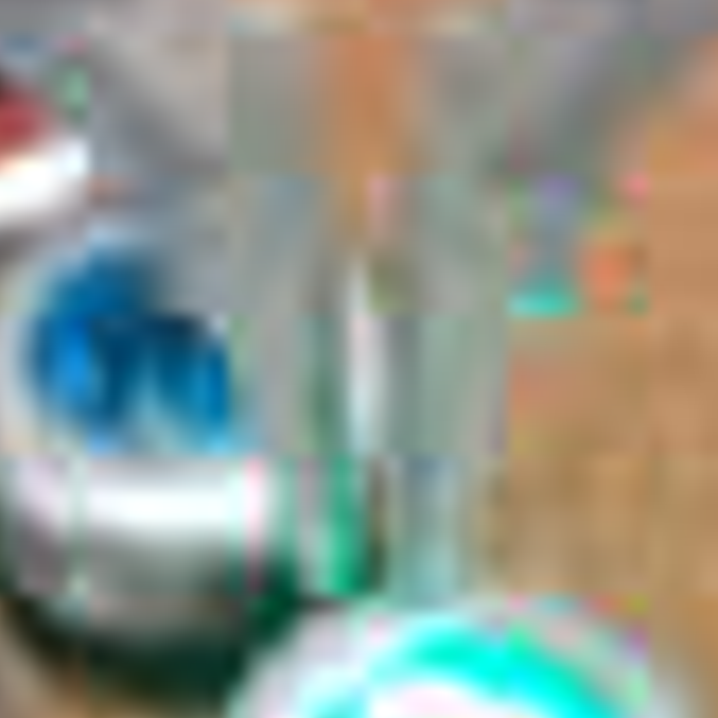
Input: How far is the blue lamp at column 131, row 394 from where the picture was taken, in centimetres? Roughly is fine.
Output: 25 cm.
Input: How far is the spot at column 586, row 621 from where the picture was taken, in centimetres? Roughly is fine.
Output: 24 cm.
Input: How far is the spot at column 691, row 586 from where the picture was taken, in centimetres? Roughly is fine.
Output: 28 cm.
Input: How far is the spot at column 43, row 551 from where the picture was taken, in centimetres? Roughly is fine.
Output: 25 cm.
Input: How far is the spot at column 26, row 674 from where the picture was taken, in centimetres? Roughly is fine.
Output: 28 cm.
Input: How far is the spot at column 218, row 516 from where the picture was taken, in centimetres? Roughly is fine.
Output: 24 cm.
